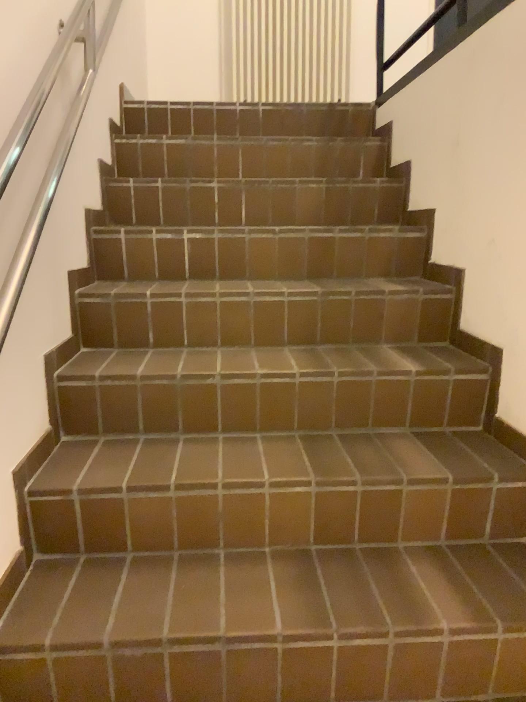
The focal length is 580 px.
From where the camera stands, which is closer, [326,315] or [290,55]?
[326,315]

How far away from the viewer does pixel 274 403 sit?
5.15ft

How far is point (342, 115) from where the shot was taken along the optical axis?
2.79 meters

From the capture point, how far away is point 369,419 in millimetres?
1601

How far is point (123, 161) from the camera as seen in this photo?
95.9 inches

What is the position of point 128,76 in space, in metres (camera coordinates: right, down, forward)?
(-0.69, -1.38, 3.03)

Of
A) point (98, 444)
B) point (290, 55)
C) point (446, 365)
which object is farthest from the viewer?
point (290, 55)

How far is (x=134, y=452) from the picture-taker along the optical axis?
1454 mm

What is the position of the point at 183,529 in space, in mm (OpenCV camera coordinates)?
(-179, 425, 1336)

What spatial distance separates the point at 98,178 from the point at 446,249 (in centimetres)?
129

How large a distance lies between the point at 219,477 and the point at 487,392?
785 millimetres

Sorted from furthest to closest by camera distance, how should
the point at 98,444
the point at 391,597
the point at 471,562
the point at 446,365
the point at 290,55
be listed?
the point at 290,55 → the point at 446,365 → the point at 98,444 → the point at 471,562 → the point at 391,597

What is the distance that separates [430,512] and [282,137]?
1.85 meters

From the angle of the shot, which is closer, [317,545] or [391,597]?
[391,597]

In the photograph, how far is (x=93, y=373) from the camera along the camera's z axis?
155 cm

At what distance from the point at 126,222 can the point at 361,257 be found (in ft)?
2.85

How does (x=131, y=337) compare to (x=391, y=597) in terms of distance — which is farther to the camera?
(x=131, y=337)

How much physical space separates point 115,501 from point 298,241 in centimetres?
112

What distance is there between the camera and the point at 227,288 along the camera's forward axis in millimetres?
1795

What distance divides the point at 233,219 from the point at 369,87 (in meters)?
2.03

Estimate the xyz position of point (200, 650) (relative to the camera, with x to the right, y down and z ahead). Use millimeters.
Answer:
(-115, 569, 1085)

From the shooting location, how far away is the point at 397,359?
1666 millimetres

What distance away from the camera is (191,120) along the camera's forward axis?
2.61 metres
